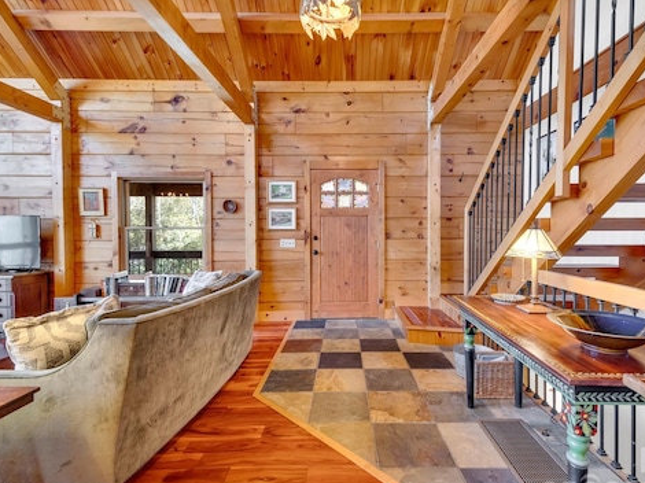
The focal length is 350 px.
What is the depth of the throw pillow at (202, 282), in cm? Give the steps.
Edges: (182, 290), (223, 271)
Actual size ≈ 40.9 cm
Apparent size = √((223 − 182)² + (290 − 271)²) = 45 px
Distance = focal length × actual size / apparent size = 350 × 40.9 / 45 = 318.1 cm
